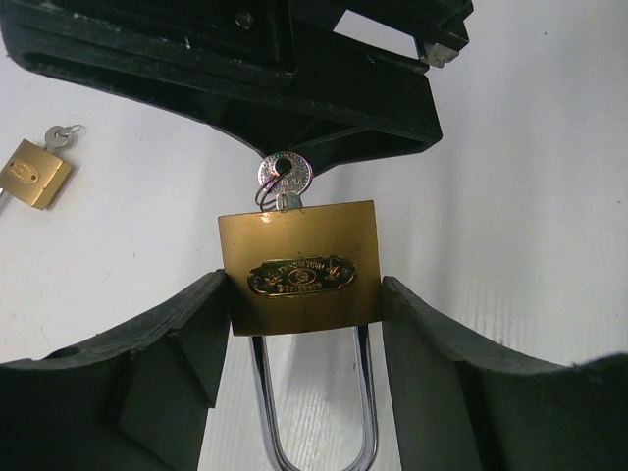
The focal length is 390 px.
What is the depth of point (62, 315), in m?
0.260
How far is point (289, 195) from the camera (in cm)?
14.1
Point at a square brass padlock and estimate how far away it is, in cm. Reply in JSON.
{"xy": [301, 265], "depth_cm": 13.4}
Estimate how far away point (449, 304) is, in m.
0.223
